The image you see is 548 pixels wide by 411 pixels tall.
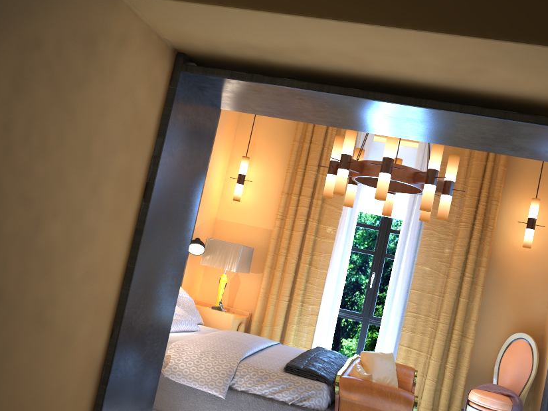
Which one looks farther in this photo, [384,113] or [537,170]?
[537,170]

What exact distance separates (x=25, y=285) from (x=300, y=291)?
4.71 m

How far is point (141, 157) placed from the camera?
105 inches

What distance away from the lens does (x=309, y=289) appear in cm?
664

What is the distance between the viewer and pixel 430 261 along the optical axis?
20.9 feet

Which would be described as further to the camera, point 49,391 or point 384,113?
point 384,113

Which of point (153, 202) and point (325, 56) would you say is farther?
point (153, 202)

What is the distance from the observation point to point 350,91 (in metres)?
2.59

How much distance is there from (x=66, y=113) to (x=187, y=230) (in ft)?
4.04

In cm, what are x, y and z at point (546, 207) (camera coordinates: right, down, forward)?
(297, 2, 630)

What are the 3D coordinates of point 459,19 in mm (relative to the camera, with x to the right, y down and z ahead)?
(620, -621, 1972)

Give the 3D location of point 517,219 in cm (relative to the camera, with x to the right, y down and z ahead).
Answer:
(267, 15, 635)

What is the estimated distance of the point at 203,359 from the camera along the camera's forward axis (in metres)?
4.43

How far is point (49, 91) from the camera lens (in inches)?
79.1

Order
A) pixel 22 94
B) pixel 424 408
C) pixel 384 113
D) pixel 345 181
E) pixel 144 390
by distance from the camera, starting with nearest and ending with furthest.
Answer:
pixel 22 94
pixel 384 113
pixel 144 390
pixel 345 181
pixel 424 408

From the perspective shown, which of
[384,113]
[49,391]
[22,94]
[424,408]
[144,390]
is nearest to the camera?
[22,94]

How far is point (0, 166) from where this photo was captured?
185 cm

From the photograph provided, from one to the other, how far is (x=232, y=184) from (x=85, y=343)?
477cm

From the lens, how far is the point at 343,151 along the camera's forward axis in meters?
4.60

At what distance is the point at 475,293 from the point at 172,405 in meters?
3.46

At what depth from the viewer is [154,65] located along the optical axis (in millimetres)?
2644

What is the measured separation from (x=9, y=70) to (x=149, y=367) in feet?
5.80

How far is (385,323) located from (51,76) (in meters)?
5.15
